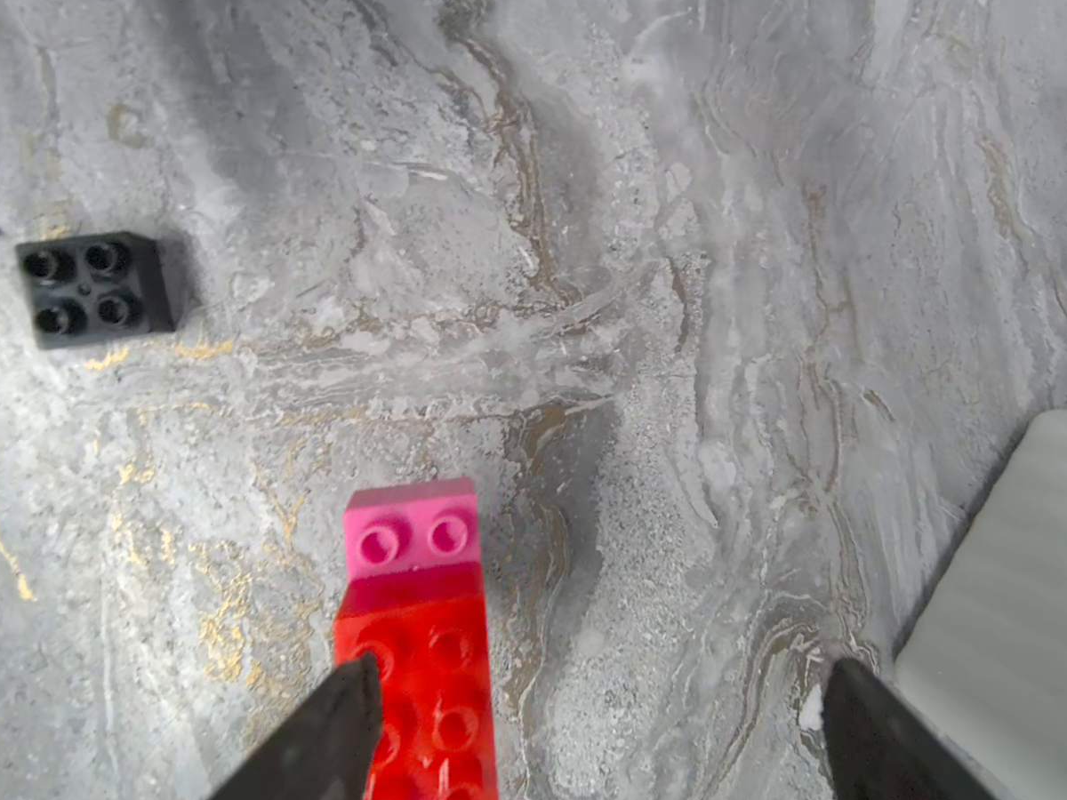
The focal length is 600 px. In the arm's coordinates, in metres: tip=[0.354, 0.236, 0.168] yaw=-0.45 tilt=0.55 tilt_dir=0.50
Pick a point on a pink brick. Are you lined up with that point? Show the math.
Pink brick: pixel (408, 526)
Spot straight below the gripper: (478, 481)
Gap right in the image ≈ -0.029 m
Gap up in the image ≈ 0.010 m (measured parallel to the ground, though from here the point appears below the landing spot)
Image right, in the arm's axes = (cos(yaw), sin(yaw)) = (cos(-0.45), sin(-0.45)) = (0.900, -0.435)
Image up, in the arm's axes = (-sin(yaw), cos(yaw)) = (0.435, 0.900)
Move = gap right × image right + gap up × image up = -0.029 × (0.900, -0.435) + 0.010 × (0.435, 0.900) = (-0.022, 0.022) m
New position = tip + move = (0.354, 0.236) + (-0.022, 0.022) = (0.332, 0.258) m
Length of the move = √((-0.022)² + 0.022²) = 0.031 m
Lined up (within 0.02 m)? 0.031 ≥ 0.02, so no
